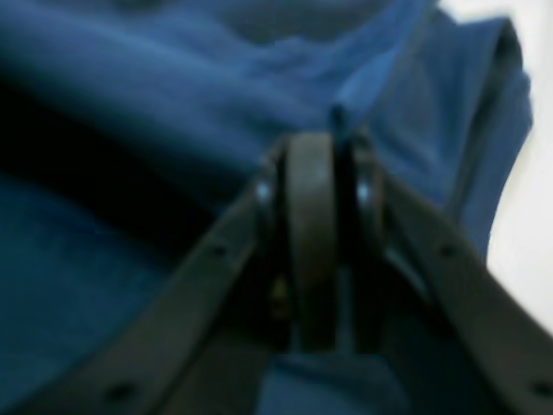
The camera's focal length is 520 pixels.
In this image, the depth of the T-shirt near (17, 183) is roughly 191 mm.
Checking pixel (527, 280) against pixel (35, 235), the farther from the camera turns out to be pixel (527, 280).
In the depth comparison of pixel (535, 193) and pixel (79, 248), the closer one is pixel (79, 248).
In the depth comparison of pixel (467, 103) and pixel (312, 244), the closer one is pixel (312, 244).
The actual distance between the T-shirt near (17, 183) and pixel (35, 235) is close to 19 mm.
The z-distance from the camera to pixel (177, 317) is 71 mm.
